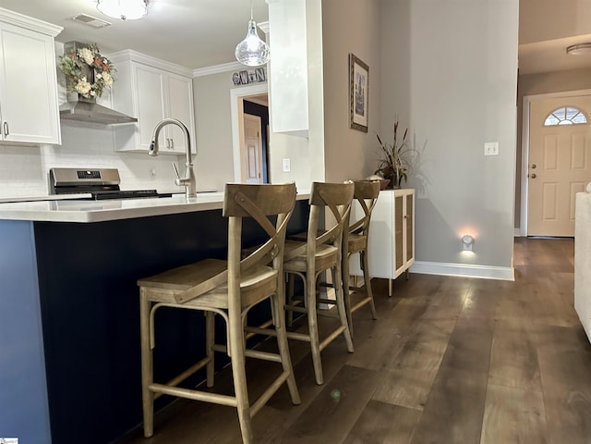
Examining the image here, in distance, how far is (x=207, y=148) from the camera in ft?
17.6

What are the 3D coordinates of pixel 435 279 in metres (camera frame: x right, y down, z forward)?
(1.25, 0.52, 3.67)

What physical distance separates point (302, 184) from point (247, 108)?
393 centimetres

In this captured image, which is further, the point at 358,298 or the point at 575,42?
the point at 575,42

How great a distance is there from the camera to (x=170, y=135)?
5020 mm

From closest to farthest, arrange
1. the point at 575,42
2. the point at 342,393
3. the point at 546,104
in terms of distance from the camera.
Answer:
1. the point at 342,393
2. the point at 575,42
3. the point at 546,104

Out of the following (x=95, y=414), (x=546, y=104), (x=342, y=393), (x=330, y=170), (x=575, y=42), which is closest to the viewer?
(x=95, y=414)

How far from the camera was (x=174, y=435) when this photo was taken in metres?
1.50

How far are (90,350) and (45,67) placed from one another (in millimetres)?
3369

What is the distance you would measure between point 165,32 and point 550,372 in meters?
4.16

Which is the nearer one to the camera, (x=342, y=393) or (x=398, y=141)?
(x=342, y=393)

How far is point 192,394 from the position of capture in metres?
1.40

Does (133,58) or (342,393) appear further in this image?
(133,58)

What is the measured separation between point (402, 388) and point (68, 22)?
4.03 metres

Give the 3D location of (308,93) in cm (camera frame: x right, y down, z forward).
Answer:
(9, -88, 282)

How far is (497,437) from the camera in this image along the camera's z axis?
1.44 metres

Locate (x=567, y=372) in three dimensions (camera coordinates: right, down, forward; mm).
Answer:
(1266, 699, 1908)

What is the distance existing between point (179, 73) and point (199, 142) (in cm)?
88

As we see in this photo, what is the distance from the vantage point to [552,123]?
592 cm

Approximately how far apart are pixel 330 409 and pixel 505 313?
1.69 m

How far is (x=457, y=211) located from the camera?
3.79m

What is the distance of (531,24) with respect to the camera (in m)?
4.40

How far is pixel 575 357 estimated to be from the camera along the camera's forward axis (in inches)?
80.9
